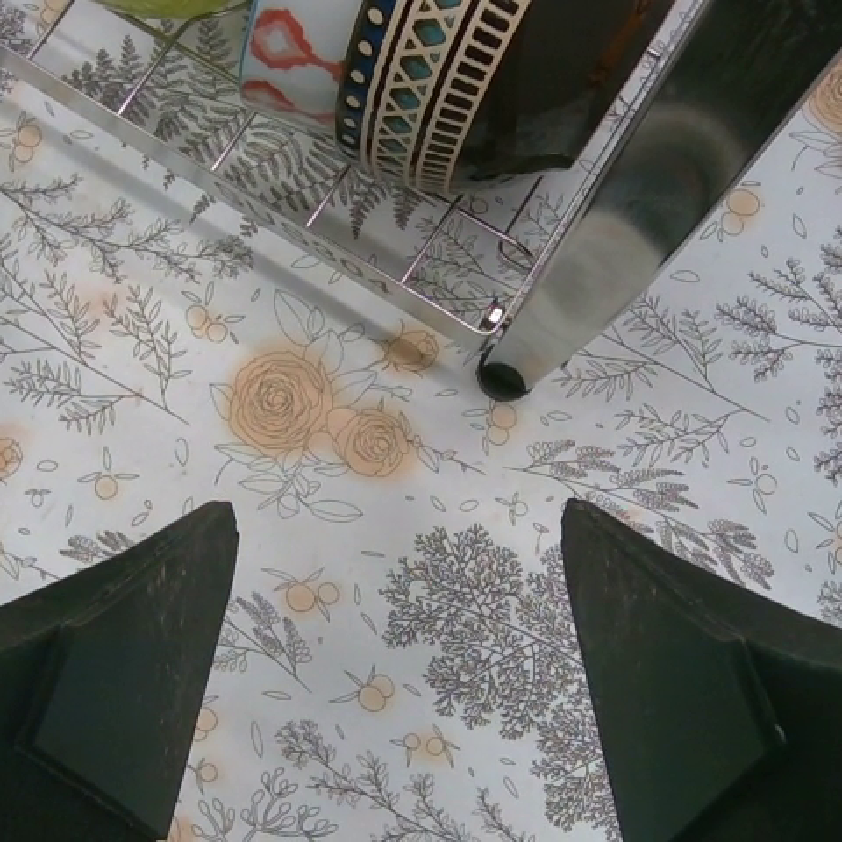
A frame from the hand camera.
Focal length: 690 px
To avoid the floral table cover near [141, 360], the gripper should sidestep right.
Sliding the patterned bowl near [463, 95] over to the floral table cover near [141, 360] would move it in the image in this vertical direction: down.
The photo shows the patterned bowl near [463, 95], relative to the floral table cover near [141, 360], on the right.
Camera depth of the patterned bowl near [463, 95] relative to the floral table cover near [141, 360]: closer.
